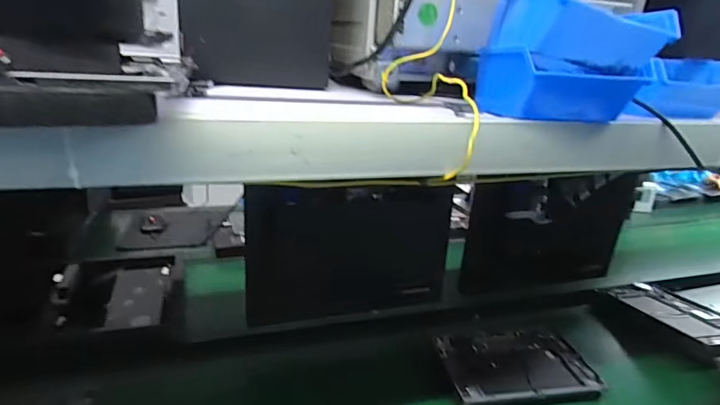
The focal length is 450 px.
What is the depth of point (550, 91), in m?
0.416
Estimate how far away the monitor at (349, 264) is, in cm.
76.6
